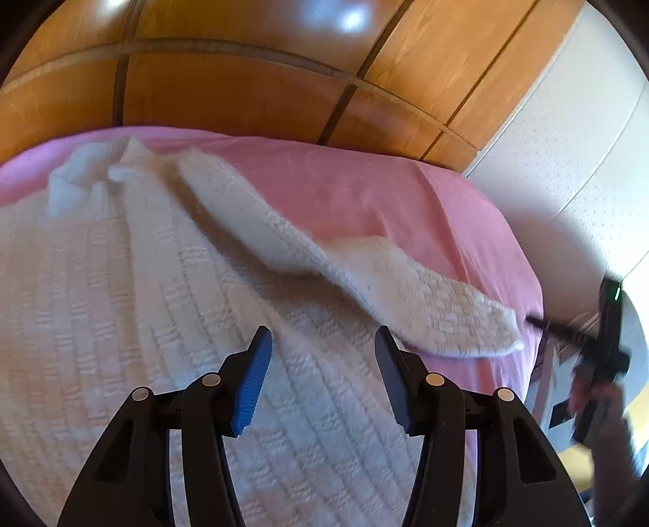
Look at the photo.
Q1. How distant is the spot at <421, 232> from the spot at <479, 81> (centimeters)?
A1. It comes to 52.1 cm.

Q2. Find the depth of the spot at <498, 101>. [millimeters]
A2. I'd say 523 mm.

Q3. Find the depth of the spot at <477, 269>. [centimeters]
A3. The spot at <477, 269> sits about 38.6 cm away.

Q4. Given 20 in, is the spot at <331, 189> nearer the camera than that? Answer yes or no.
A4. yes

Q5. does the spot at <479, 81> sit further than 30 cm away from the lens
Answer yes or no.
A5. yes

